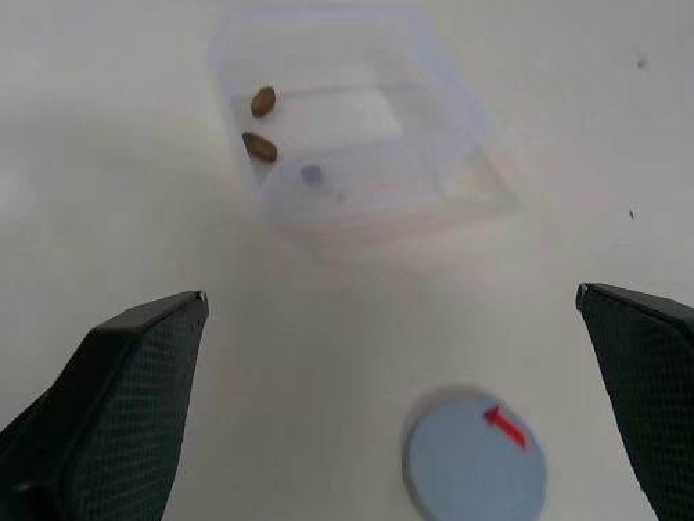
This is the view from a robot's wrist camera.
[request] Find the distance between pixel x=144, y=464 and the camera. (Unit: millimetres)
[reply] Approximately 72 millimetres.
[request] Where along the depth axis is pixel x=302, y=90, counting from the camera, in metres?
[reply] The depth is 0.291 metres.
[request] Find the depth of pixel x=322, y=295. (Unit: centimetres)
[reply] It's 22.0 centimetres away.
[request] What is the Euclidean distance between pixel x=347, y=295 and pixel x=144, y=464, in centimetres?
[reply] ~15.3 centimetres
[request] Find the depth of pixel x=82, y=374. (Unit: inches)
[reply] 2.7 inches.
